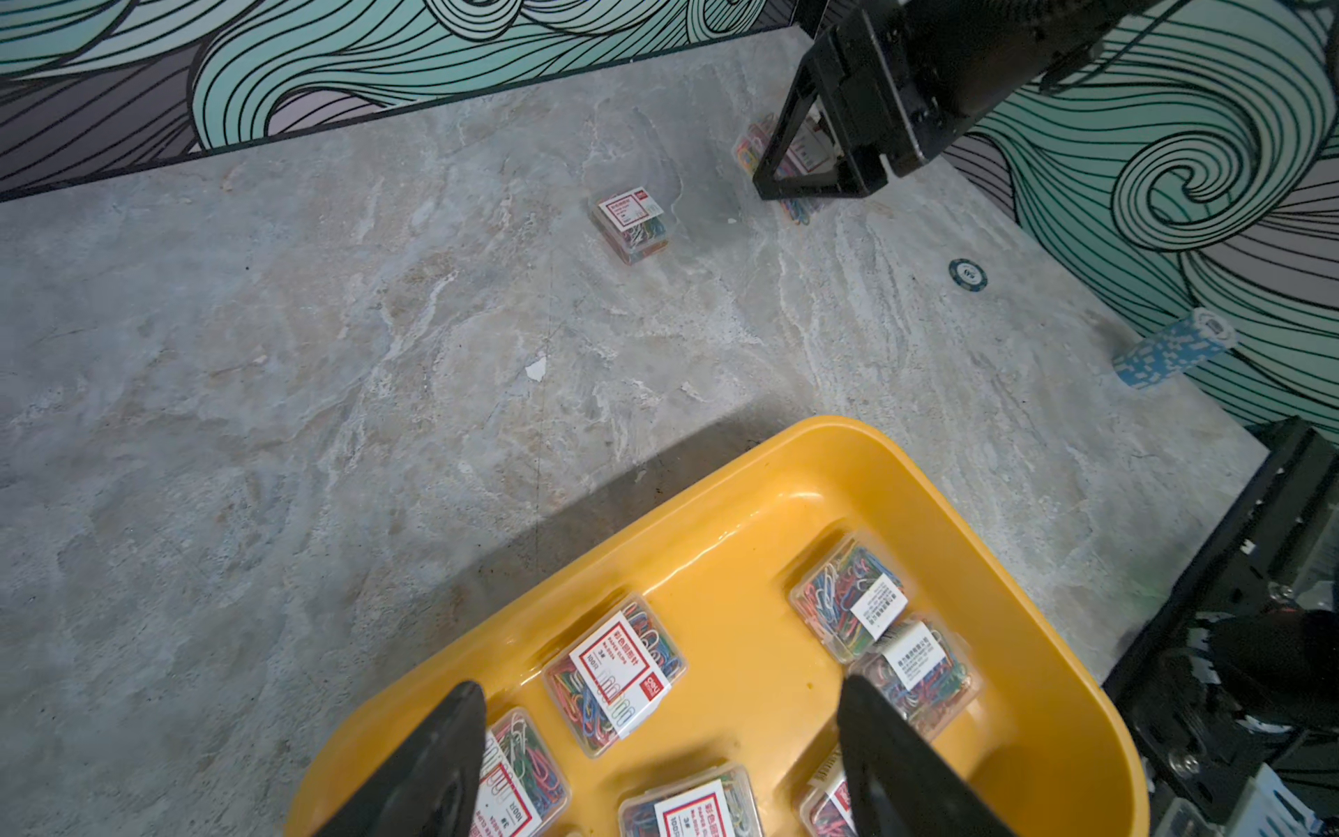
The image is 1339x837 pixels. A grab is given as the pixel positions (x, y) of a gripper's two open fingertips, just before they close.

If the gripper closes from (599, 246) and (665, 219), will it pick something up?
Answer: Yes

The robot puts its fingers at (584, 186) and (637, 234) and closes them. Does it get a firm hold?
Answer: No

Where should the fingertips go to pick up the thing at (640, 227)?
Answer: [[601, 258], [667, 216]]

